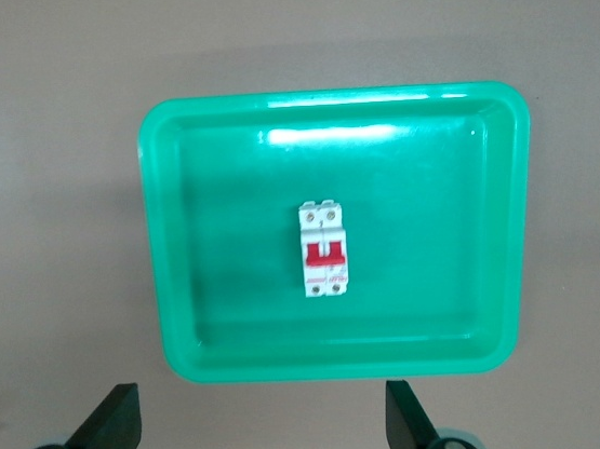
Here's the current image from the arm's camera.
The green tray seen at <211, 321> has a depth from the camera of 41.5 centimetres.
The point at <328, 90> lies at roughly 35.1 centimetres from the camera.
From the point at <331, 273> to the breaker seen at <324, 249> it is 2.1 centimetres.
